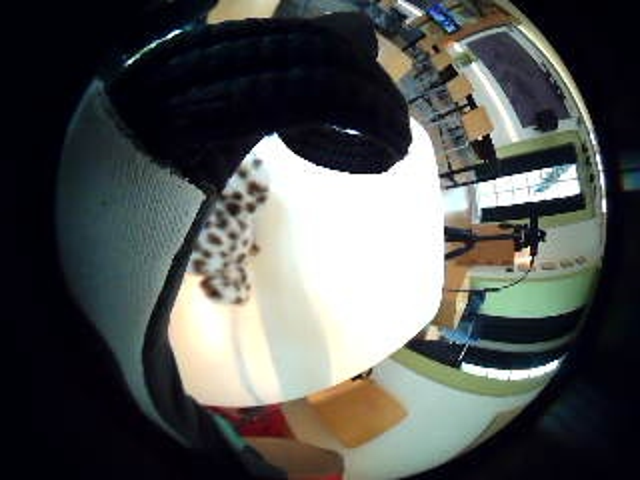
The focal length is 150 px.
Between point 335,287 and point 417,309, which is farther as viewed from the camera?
point 417,309

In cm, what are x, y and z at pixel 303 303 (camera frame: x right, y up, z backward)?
(-3.4, -11.1, -21.7)

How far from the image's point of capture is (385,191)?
1.001ft

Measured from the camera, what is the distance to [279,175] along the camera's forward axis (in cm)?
20.3

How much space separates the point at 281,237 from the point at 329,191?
0.107 metres

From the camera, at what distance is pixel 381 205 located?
0.299 meters

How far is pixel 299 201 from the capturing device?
21.8 cm

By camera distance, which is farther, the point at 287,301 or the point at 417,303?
the point at 417,303

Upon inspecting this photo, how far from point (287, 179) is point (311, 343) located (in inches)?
10.48

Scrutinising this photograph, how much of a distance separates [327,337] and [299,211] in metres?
0.220

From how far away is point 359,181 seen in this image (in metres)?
0.273

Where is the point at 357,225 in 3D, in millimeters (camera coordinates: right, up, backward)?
(58, 11, -270)

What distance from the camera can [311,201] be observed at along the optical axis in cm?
22.8

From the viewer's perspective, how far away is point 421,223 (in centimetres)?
36.9

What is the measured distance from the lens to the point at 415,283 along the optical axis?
13.77 inches

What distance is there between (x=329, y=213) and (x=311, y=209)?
1.26 inches

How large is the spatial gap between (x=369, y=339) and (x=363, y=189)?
1.020ft

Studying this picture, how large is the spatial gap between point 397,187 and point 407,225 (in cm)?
9.4

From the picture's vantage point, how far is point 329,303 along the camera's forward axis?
0.237 m

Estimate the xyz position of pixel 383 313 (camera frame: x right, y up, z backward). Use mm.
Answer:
(127, -179, -292)
